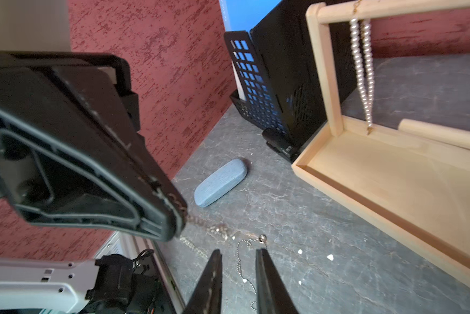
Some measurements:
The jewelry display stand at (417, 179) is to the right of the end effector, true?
Yep
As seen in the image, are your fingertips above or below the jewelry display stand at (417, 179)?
Below
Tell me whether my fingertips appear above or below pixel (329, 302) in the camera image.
Above
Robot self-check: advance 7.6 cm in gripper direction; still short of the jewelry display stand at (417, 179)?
Yep
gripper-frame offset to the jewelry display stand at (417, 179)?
Right 29.0 cm, down 7.6 cm, forward 18.9 cm
